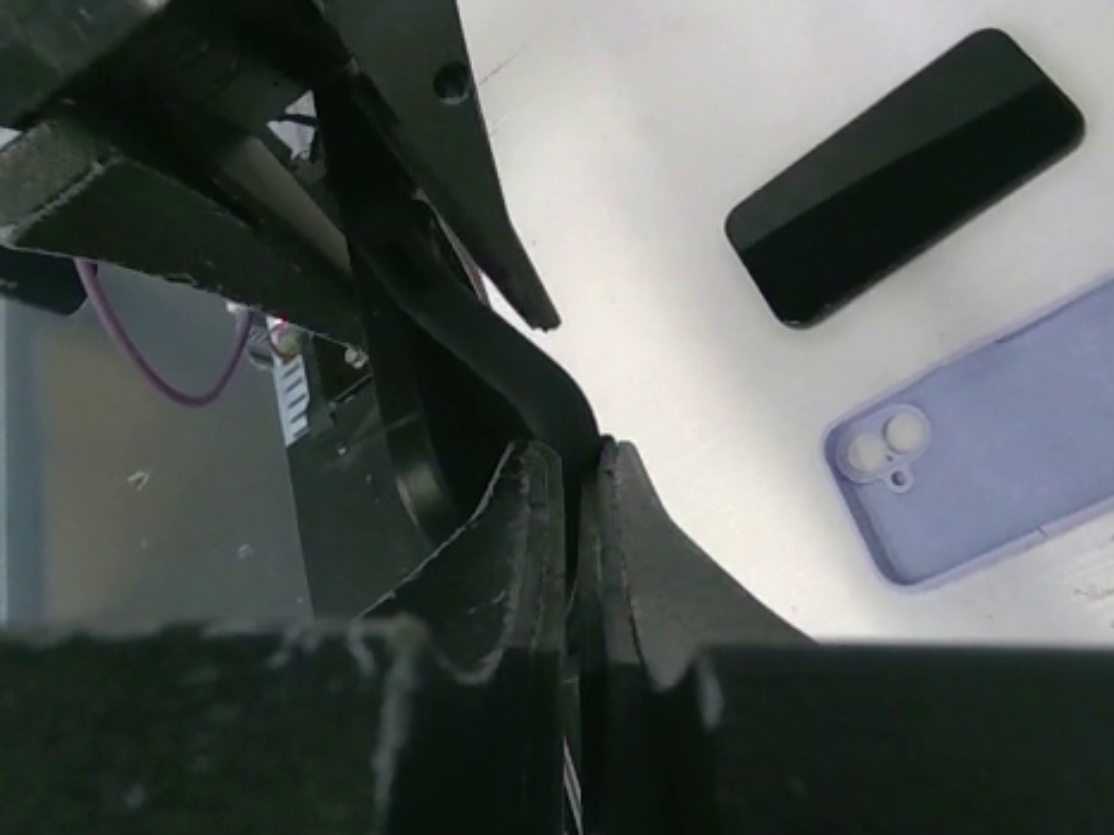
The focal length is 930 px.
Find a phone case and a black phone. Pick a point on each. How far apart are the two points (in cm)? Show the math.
Phone case: at (1098, 403), depth ≈ 33.6 cm
Black phone: at (981, 117), depth ≈ 38.5 cm
Gap in the image plane ≈ 11.8 cm
Depth gap = 38.5 - 33.6 = 4.9 cm
Total distance = √(gap in the image plane² + depth gap²) = √(11.8² + 4.9²) = 12.8 cm
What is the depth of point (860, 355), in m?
0.392
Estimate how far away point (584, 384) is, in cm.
47.0
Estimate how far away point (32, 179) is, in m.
0.127
